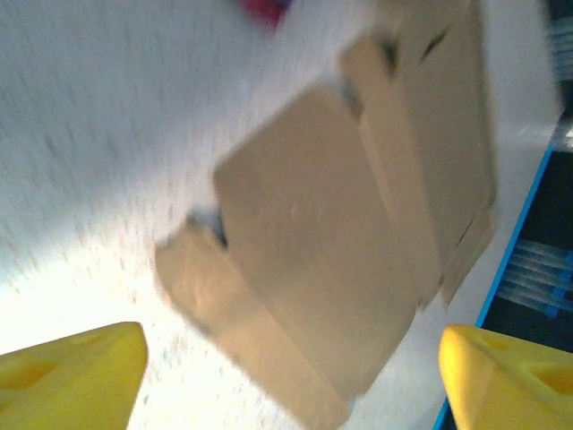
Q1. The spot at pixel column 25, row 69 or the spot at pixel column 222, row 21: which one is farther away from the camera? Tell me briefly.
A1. The spot at pixel column 222, row 21.

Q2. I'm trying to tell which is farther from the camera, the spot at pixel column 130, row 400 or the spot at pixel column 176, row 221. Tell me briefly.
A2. The spot at pixel column 176, row 221 lies farther out.

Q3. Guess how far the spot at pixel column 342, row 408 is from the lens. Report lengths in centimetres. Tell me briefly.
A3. Around 40.5 centimeters.

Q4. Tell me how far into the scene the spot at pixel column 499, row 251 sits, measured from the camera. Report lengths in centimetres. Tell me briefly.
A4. It's 63.9 centimeters away.

